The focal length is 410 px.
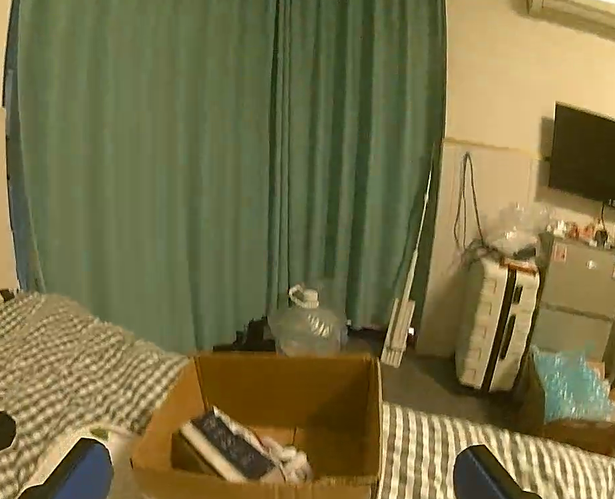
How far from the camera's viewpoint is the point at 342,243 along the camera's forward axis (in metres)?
2.27

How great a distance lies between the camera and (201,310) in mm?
1790

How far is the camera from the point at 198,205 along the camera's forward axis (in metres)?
1.69

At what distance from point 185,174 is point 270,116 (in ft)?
2.58

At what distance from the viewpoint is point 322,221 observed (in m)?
2.29

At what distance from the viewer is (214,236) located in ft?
6.00

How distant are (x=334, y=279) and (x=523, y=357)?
1.11 m

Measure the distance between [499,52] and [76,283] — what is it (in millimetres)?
2125

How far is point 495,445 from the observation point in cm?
46.4

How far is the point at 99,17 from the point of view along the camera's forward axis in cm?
103.0

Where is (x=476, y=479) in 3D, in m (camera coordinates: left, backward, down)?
(-0.044, -0.085, 0.056)

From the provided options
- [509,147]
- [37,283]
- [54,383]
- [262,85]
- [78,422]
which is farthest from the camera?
[262,85]

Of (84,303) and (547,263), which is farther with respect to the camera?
(547,263)

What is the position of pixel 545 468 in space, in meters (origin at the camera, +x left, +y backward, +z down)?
(-0.322, -0.419, 0.269)

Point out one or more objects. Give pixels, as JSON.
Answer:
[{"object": "large clear water jug", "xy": [308, 324]}]

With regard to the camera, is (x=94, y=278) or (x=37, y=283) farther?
(x=94, y=278)

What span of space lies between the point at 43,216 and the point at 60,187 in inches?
3.94

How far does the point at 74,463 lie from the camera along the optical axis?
0.253 ft
